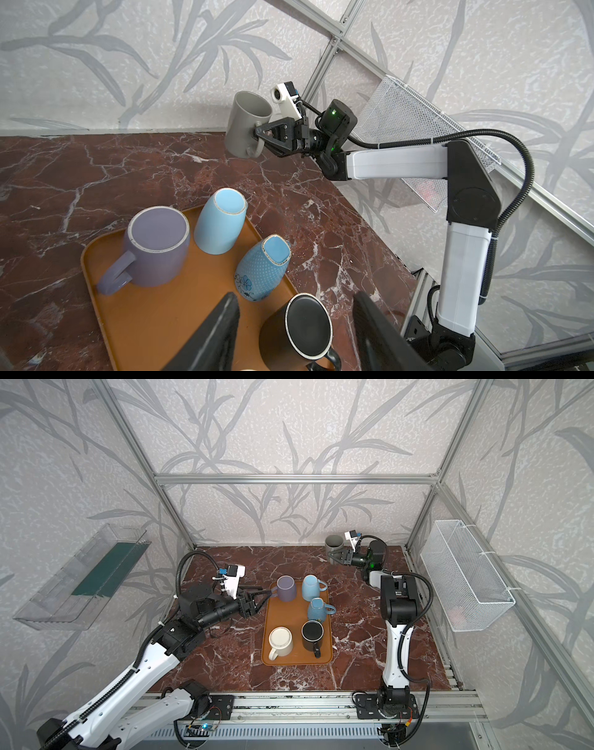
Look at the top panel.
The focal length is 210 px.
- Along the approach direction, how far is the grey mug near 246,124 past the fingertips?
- 14.6in or so.
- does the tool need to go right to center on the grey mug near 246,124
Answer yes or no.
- No
